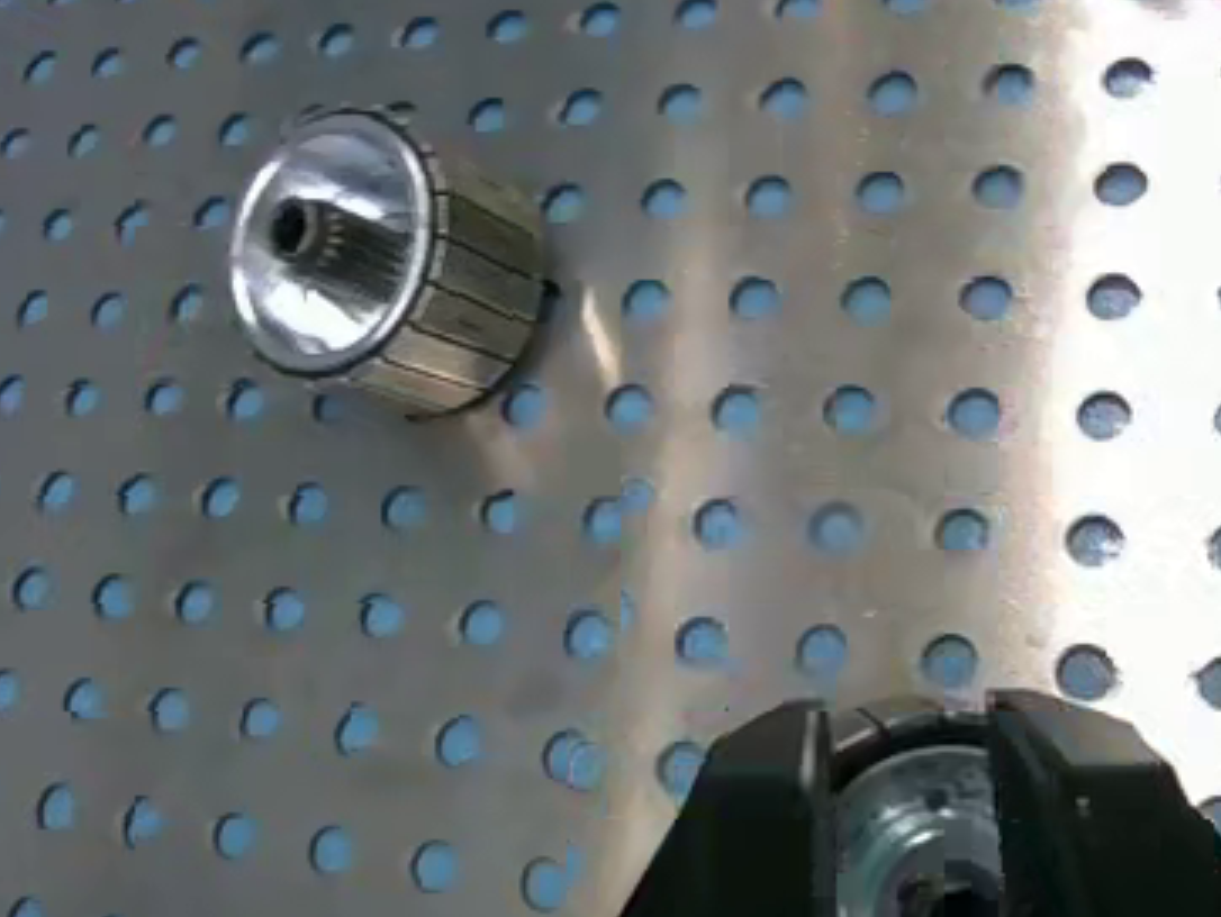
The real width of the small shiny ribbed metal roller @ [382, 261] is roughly four centimetres.
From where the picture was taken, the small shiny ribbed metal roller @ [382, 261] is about seventeen centimetres away.
